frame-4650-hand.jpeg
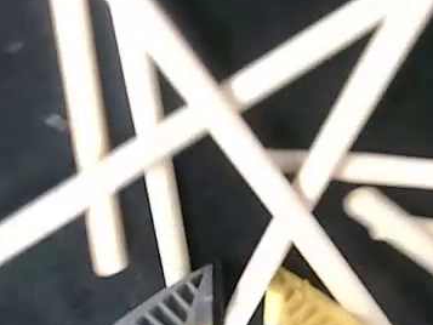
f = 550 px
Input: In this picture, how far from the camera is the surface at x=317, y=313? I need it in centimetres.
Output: 10.5
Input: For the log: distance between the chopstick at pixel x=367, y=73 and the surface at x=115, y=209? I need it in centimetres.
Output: 5.7
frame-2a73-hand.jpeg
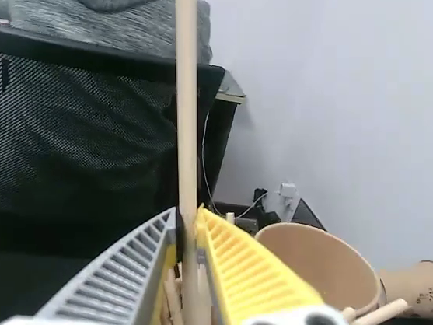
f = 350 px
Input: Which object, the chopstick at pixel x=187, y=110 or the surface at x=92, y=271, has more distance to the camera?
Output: chopstick at pixel x=187, y=110
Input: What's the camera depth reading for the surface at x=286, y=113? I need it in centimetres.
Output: 172.9
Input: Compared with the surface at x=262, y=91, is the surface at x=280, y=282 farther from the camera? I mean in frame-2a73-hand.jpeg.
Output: no
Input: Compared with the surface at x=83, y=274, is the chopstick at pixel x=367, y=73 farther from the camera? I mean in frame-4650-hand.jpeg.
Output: no
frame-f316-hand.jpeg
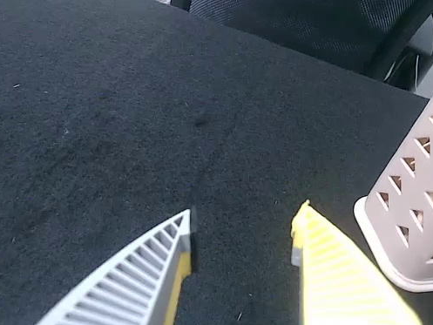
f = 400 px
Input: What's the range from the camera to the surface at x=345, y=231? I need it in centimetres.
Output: 26.0
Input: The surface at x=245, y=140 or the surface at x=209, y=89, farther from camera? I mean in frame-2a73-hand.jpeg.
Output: surface at x=245, y=140
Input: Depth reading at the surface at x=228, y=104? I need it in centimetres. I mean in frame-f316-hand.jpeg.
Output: 33.4
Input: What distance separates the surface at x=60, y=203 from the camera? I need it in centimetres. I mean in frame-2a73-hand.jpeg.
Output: 64.9
